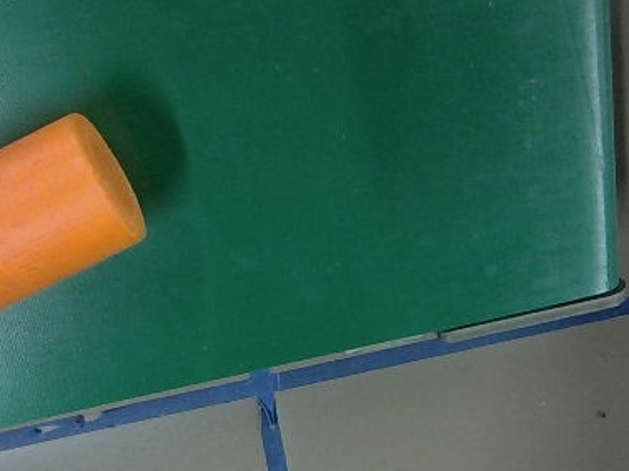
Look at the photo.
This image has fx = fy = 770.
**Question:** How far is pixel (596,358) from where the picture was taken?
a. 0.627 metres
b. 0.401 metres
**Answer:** b

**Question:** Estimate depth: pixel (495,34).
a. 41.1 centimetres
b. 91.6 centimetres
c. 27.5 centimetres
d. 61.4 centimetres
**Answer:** c

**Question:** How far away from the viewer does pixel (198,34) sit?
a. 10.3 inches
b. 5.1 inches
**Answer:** a

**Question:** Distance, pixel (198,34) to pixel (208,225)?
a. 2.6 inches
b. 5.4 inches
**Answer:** a

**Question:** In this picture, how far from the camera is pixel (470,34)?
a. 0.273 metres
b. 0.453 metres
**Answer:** a

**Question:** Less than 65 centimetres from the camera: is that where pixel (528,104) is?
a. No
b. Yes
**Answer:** b

